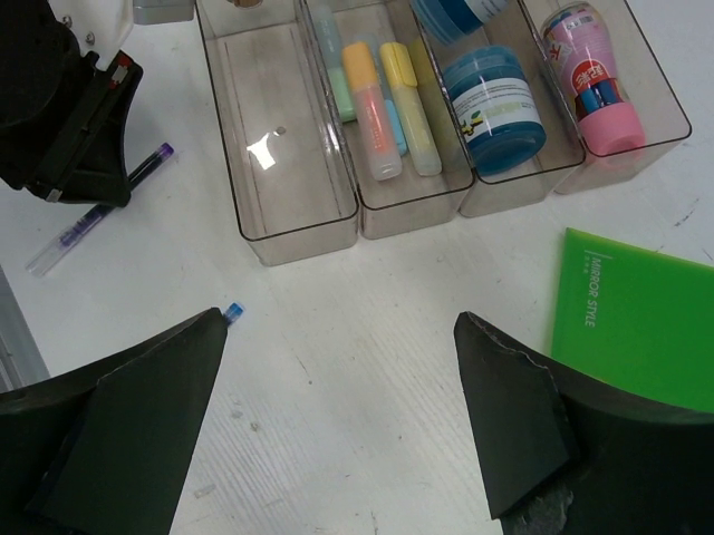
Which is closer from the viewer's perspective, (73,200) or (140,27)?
(73,200)

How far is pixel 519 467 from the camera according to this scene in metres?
0.094

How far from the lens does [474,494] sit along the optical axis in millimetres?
290

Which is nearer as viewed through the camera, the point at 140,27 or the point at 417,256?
the point at 417,256

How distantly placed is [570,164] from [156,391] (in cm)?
30.5

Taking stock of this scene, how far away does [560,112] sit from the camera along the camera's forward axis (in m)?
0.312

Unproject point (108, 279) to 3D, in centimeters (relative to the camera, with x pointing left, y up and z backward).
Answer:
(18.8, -0.4, -32.8)

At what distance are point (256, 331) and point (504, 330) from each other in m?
0.182

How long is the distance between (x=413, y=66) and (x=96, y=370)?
1.120 feet

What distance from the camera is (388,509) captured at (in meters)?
0.288

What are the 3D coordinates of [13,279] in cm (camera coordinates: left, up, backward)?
(26.1, -0.4, -32.8)

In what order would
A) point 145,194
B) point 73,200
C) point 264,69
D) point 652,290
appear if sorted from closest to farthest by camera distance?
point 73,200 → point 652,290 → point 145,194 → point 264,69

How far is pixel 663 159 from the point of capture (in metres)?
0.359

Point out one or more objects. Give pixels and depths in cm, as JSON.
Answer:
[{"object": "pink glue bottle", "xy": [591, 78], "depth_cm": 32.9}, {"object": "blue jar", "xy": [497, 106], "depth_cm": 29.4}]

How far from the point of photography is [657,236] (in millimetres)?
341

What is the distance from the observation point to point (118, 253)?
0.334 metres

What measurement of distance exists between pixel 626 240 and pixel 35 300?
1.494 feet

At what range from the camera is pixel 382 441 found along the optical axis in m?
0.299
